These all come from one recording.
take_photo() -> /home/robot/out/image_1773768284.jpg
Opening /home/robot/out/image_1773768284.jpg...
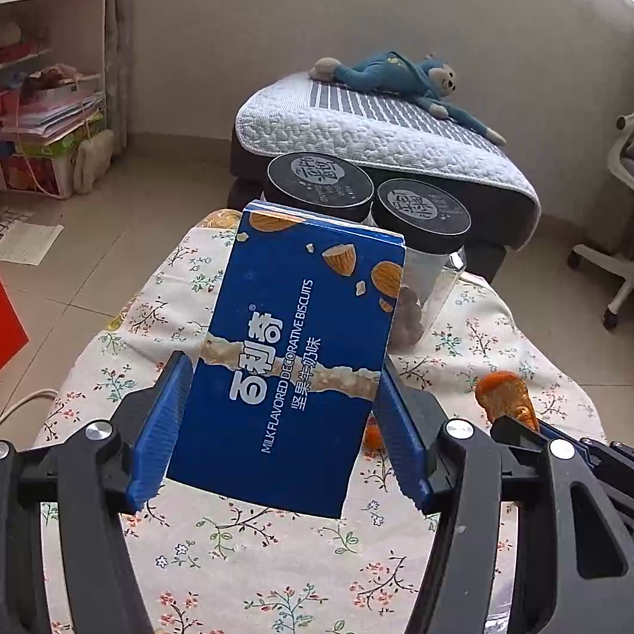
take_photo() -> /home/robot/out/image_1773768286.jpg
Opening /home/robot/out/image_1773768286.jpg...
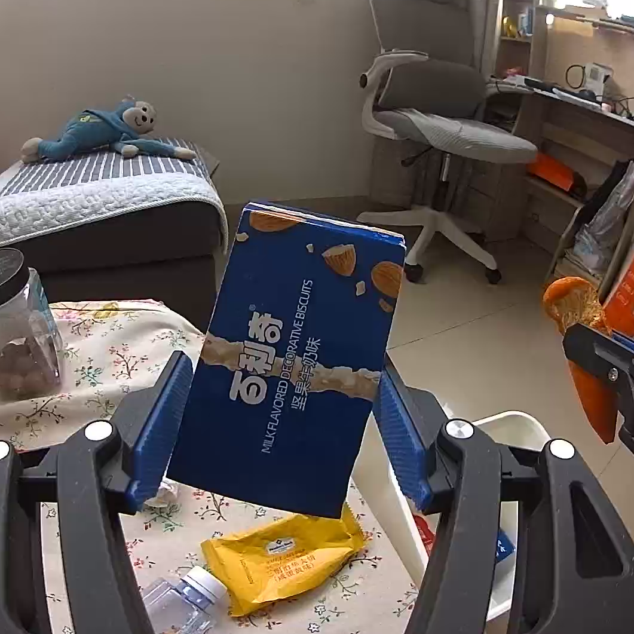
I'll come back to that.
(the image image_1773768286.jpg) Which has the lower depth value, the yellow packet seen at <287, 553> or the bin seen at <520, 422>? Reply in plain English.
the yellow packet
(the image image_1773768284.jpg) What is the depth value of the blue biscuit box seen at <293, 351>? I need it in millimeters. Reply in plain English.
104mm from the camera.
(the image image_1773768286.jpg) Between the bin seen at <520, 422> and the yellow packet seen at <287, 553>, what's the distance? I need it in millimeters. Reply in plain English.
I'd say 318mm.
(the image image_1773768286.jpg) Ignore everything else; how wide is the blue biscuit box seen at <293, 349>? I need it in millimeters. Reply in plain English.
I'd estimate 52mm.
